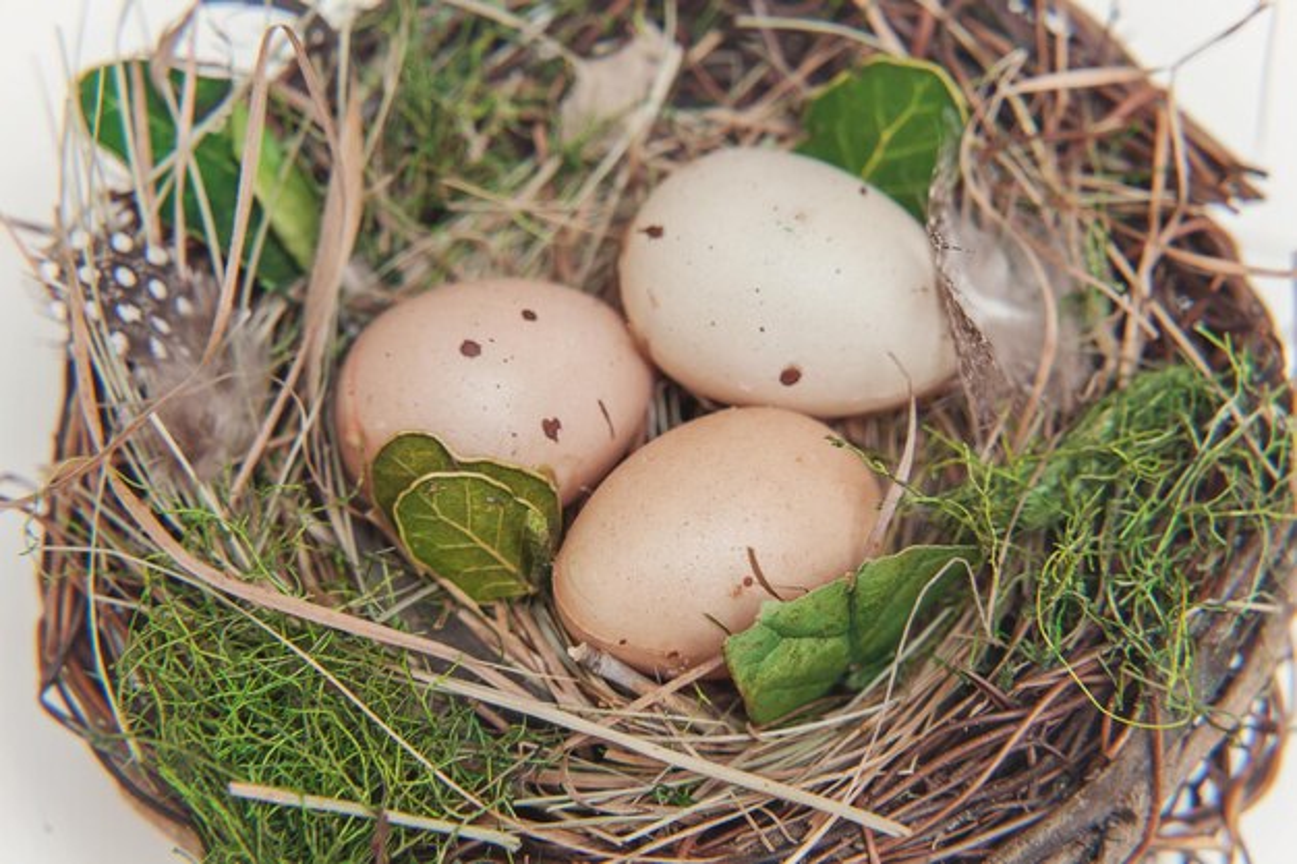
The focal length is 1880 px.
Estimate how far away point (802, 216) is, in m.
0.310
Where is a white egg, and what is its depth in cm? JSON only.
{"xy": [786, 286], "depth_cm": 30.6}
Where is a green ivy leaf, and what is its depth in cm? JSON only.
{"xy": [838, 630], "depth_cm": 29.6}
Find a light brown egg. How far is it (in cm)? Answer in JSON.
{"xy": [711, 533], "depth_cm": 29.2}
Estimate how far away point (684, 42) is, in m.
0.359
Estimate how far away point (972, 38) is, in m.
0.348
